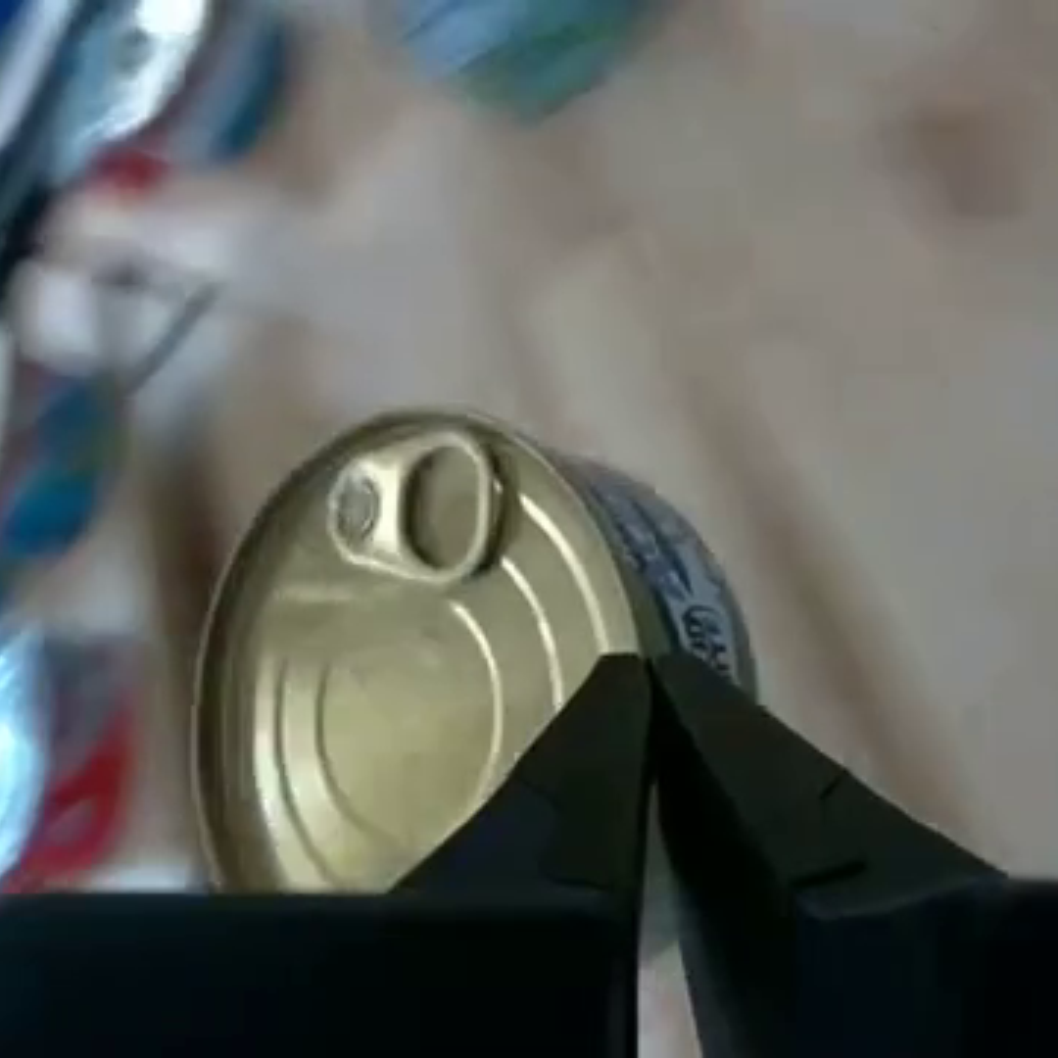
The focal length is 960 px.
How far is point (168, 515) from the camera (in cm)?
41.2
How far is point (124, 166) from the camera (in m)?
0.467
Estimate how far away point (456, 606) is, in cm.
12.6
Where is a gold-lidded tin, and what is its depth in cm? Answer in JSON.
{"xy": [454, 562], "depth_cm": 12.7}
